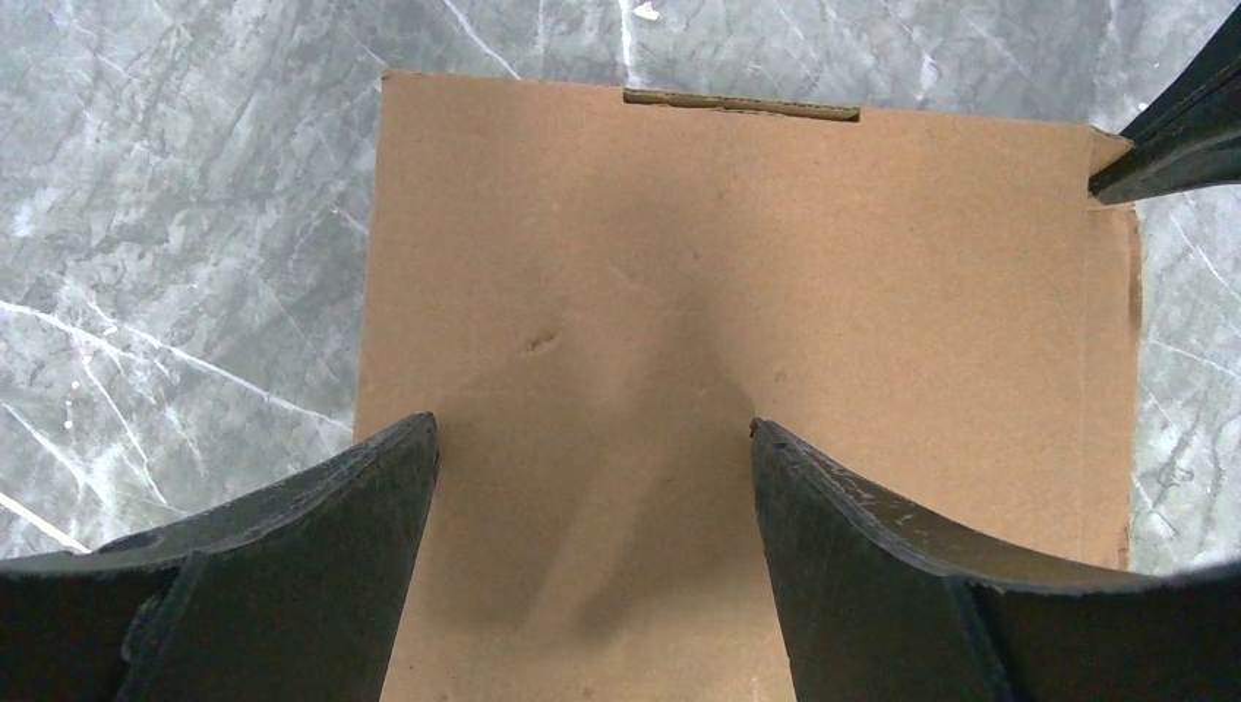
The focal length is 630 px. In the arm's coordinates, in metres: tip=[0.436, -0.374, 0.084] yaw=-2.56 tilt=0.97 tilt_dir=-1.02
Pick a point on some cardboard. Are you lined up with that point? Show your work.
Cardboard: at (660, 271)
Where the gripper would land if lowered straight down: (592, 428)
Error right in the picture ~ 0.016 m
Error up in the picture ~ 0.039 m
Picture right, in the arm's axes = (cos(yaw), sin(yaw)) = (cos(-2.56), sin(-2.56)) = (-0.836, -0.549)
Picture up, in the arm's axes = (-sin(yaw), cos(yaw)) = (0.549, -0.836)
Move = error right * picture right + error up * picture up = 0.016 * (-0.836, -0.549) + 0.039 * (0.549, -0.836) = (0.008, -0.041) m
New position = tip + move = (0.436, -0.374) + (0.008, -0.041) = (0.444, -0.415) m
Distance to move = sqrt(0.008**2 + (-0.041)**2) = 0.042 m
Lined up (within 0.02 m)? 0.042 >= 0.02, so no
